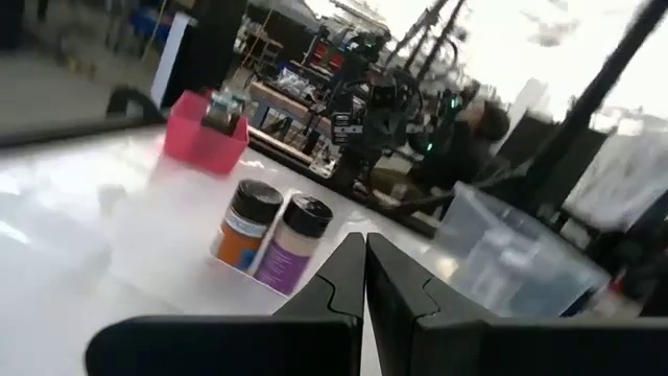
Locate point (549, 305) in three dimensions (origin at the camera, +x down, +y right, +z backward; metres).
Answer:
(0.178, 0.332, -0.521)

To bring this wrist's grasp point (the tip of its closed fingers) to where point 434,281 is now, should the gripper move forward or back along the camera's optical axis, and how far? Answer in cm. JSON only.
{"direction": "back", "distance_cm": 3.7}

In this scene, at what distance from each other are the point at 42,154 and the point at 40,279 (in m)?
0.208

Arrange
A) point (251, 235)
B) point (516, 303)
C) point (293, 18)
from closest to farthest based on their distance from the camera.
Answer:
point (251, 235) < point (516, 303) < point (293, 18)

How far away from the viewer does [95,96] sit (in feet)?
9.132

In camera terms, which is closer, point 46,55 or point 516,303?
point 516,303

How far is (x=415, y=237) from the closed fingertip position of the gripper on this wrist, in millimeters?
659

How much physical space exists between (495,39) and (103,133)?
434.5 centimetres

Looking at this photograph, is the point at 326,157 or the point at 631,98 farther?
the point at 631,98

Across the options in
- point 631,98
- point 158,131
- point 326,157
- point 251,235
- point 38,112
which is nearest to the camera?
point 251,235

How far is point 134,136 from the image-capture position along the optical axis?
0.540 meters

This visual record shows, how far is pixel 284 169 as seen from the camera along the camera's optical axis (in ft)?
2.424

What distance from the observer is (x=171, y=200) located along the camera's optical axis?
1.416ft

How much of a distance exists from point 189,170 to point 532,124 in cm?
367.9

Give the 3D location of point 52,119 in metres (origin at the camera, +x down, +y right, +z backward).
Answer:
(-0.459, -1.828, -2.154)

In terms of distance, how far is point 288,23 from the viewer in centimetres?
382.0

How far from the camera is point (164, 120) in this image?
633 millimetres

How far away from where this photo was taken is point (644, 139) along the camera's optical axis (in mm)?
2405

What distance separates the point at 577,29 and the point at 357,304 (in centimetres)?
472.4

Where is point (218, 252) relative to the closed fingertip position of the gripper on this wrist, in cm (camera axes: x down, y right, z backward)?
(3.9, -12.1, -20.9)

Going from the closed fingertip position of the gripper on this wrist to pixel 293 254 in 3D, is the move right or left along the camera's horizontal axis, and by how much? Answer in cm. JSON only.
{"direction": "left", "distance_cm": 5.0}

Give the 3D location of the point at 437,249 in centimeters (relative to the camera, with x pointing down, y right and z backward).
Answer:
(12.2, 21.3, -70.8)

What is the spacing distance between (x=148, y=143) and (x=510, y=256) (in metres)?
0.598

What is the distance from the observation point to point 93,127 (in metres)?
0.482

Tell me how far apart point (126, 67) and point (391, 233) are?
420.6 centimetres

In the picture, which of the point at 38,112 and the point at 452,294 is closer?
the point at 452,294

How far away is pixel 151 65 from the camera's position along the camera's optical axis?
4.156 meters
